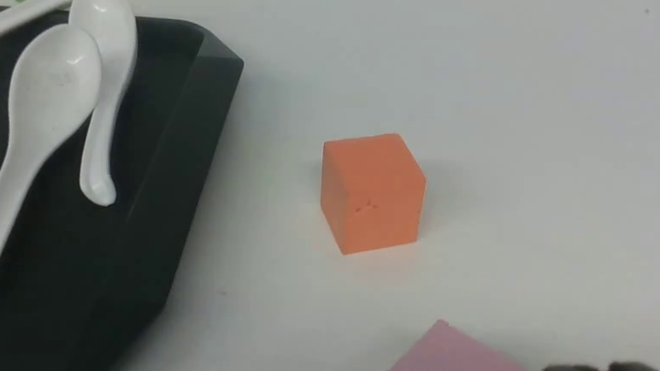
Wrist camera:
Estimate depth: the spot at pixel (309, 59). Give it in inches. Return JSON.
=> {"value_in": 17.9}
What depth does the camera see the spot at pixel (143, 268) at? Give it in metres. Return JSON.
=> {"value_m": 0.281}
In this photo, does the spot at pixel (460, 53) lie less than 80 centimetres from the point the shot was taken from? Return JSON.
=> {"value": true}
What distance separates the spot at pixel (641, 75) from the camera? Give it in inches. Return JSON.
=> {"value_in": 17.7}
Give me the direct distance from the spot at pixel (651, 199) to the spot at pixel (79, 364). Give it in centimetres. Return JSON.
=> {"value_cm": 25.9}
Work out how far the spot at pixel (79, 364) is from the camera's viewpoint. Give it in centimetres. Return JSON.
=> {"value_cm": 25.3}
